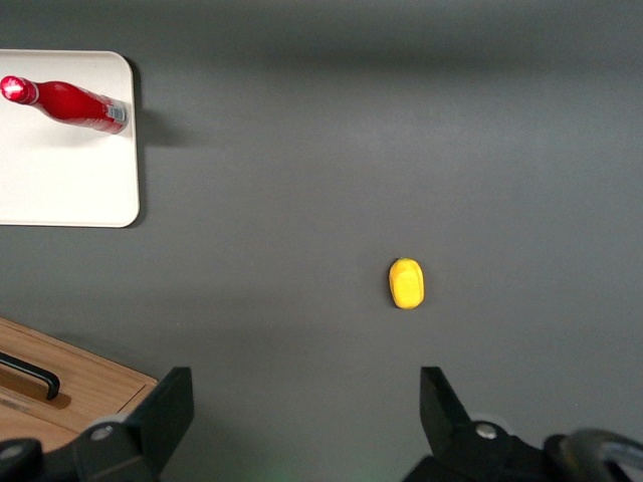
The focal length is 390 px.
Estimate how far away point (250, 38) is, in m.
0.572
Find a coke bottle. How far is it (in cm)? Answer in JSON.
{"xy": [65, 102], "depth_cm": 46.9}
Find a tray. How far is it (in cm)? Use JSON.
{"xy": [60, 181], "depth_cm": 61.2}
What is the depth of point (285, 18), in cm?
56.7
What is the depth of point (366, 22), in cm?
56.6
